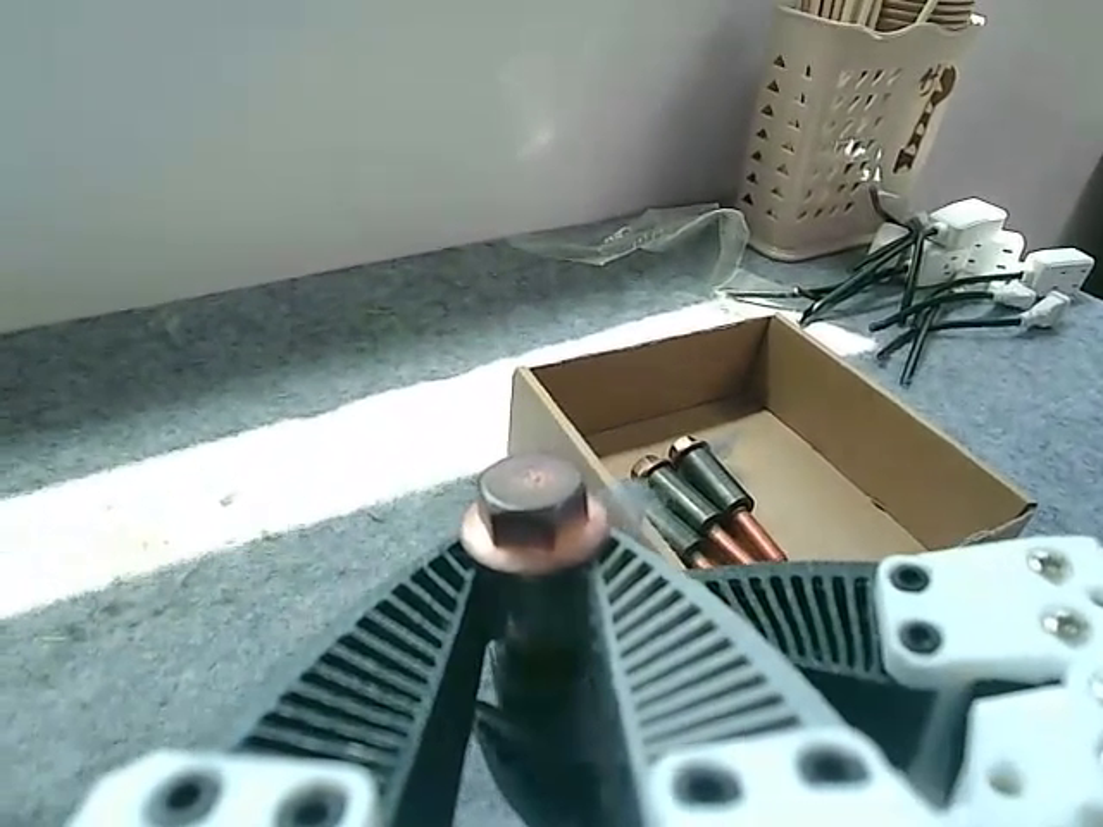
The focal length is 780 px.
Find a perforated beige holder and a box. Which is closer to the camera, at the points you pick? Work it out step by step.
Perforated beige holder: at (852, 99), depth ≈ 50.7 cm
Box: at (848, 474), depth ≈ 36.8 cm
Compare the depths: 36.8 < 50.7
Answer: box
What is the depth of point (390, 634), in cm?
10.0
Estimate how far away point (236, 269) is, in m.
0.456
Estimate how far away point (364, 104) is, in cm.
44.0
